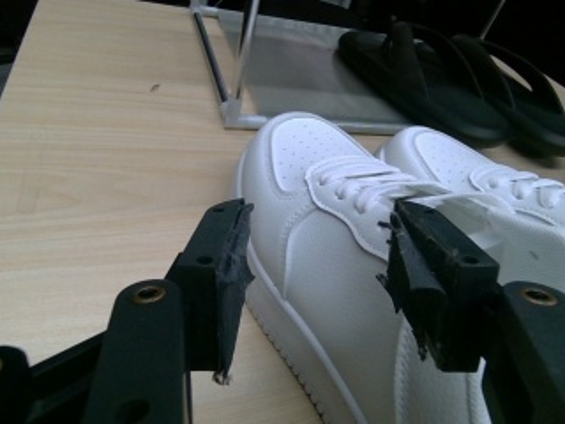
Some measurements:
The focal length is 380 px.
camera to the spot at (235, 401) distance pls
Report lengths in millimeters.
174
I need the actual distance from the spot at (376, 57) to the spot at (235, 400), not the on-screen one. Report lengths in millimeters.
399
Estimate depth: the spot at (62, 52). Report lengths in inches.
14.0
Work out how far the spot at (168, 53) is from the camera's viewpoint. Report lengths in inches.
15.7
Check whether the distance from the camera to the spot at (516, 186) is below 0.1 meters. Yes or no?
No.
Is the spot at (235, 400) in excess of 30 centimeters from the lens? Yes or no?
No.
